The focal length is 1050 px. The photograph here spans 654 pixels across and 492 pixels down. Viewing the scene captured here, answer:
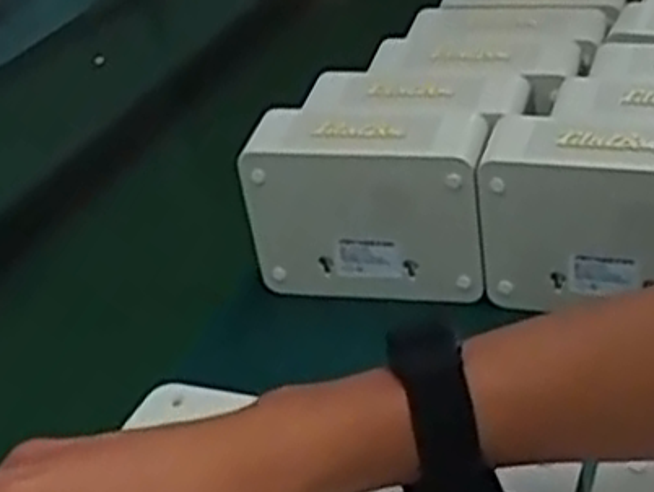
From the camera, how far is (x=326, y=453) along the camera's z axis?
14.24 inches

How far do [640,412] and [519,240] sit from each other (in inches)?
8.62

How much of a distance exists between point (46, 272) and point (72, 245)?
0.040m

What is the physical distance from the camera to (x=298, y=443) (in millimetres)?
361

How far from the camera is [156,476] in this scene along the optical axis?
1.192 feet

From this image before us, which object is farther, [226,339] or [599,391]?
[226,339]

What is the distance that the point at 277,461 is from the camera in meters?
0.361

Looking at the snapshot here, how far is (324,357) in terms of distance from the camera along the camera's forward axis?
51.67 inches

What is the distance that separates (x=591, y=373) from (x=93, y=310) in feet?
3.047

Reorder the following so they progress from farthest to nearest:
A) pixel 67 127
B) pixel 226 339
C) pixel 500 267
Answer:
pixel 226 339, pixel 67 127, pixel 500 267

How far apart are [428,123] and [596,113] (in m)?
0.095

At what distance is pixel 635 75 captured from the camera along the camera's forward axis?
605mm

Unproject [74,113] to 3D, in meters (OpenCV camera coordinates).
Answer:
(-0.266, -0.142, 1.159)

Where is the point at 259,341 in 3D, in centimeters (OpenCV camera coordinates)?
(-7.9, 11.5, 129.5)

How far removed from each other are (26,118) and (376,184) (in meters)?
0.646

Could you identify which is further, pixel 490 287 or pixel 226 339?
pixel 226 339

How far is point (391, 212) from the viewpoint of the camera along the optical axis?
0.597m

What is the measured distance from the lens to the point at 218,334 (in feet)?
4.227

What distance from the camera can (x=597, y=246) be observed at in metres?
0.564

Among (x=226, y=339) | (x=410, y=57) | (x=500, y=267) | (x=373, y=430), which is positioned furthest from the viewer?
(x=226, y=339)

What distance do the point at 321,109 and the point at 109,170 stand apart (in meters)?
0.643

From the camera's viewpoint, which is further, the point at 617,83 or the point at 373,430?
the point at 617,83

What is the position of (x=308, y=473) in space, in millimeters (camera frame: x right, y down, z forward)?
(-6, 77, 362)
